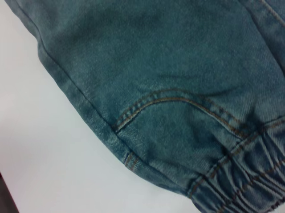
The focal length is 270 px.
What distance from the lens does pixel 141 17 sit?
260 mm

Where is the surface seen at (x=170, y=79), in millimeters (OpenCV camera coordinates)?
(23, -26, 249)

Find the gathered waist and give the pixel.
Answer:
(249,177)

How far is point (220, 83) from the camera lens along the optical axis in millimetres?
237

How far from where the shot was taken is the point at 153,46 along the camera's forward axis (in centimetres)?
25.7

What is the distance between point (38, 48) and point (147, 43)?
0.385 ft

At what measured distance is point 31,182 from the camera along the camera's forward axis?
0.268m

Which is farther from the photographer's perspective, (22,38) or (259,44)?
(22,38)

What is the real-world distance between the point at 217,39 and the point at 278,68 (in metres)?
0.057

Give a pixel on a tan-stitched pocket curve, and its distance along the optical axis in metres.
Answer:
(178, 100), 0.244 metres

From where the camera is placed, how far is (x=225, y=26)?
244mm

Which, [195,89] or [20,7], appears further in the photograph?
[20,7]

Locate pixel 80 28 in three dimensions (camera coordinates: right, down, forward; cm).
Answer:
(-6.5, -7.9, 27.3)

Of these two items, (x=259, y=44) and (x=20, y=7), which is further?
(x=20, y=7)

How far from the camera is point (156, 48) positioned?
10.11 inches

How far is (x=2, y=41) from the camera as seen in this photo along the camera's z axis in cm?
30.7

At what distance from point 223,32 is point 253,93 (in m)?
0.062

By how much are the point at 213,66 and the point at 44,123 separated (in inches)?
6.86

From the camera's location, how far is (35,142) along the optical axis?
274mm
